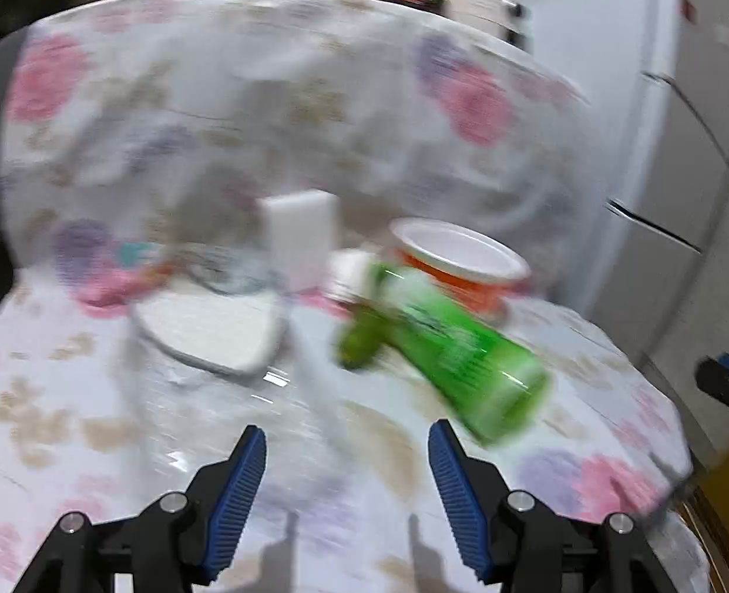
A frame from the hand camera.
Checking the floral cloth at (52,412) against the orange-and-white tub at (464,272), the farther from the camera turns out to be the orange-and-white tub.
The camera depth at the green bottle at (457,348) is 0.25 m.
In this photo, of point (63,245) and point (111,422), the one closer to the camera is point (111,422).
The range from the camera to the white block at (302,238) is 0.35 m.
From where the picture was taken, point (249,213) is about 0.35 m away.
